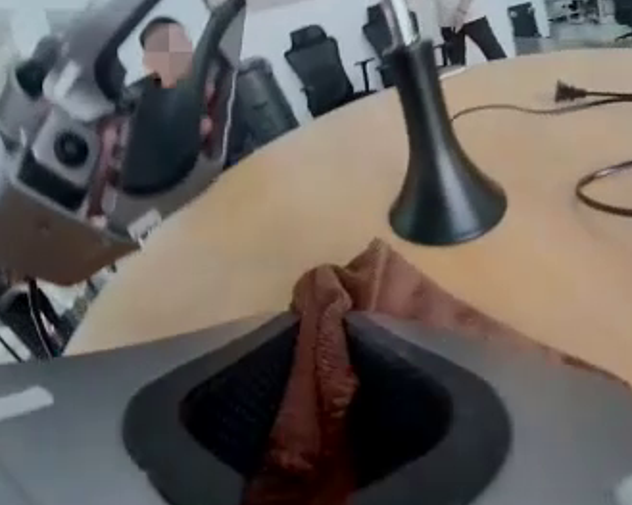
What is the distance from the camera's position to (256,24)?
1.914 meters

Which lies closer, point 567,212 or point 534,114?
point 567,212

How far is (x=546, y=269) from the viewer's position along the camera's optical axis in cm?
14.5

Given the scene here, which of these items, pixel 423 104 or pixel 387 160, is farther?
pixel 387 160

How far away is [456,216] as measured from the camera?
192 mm

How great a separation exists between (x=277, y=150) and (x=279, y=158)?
0.059 meters

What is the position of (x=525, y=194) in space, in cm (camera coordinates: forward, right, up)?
(19.3, 16.2, 3.7)

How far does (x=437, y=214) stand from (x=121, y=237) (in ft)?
0.651

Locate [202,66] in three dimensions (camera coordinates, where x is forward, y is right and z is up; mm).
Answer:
(114, -56, 86)

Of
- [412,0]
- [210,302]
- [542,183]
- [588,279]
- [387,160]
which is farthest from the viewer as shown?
[412,0]

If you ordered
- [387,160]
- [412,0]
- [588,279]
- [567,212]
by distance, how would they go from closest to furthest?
1. [588,279]
2. [567,212]
3. [387,160]
4. [412,0]

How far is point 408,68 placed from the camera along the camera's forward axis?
0.155 meters

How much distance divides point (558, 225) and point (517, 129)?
0.170 m

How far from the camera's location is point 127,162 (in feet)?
0.393

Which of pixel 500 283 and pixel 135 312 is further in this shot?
pixel 135 312

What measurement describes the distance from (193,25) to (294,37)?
35.77 inches

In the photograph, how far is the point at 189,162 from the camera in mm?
122

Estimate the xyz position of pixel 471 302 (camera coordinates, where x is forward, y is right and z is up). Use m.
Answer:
(0.158, 0.088, -0.032)

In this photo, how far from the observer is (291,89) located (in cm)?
224.8

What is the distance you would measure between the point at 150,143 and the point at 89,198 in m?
0.042

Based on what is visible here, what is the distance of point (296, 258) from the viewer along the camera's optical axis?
263 millimetres

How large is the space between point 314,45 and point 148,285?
2417mm

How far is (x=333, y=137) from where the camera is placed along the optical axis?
50.3 cm
